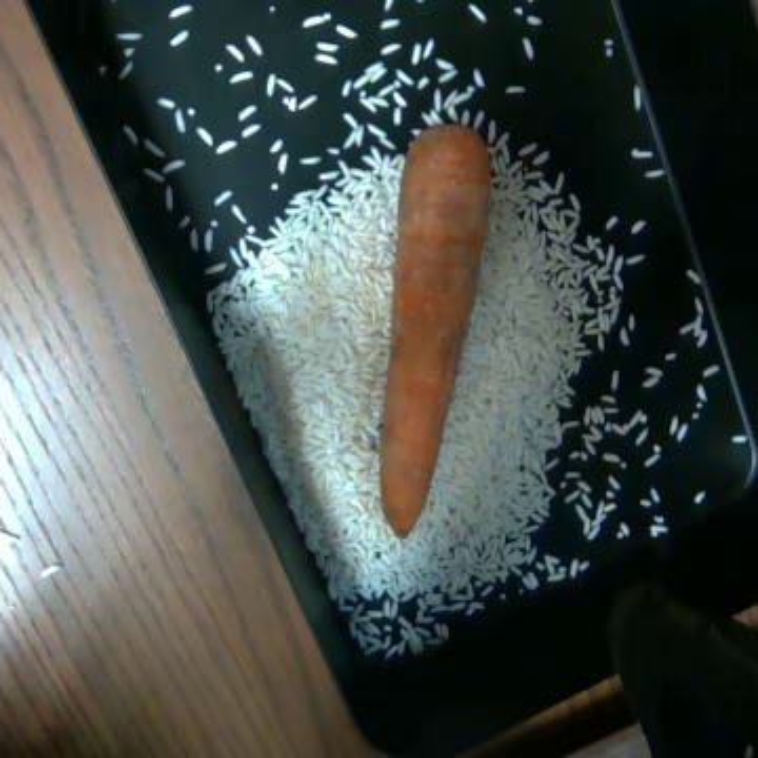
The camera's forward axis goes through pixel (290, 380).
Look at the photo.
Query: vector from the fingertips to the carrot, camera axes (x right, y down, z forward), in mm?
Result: (47, -93, 105)
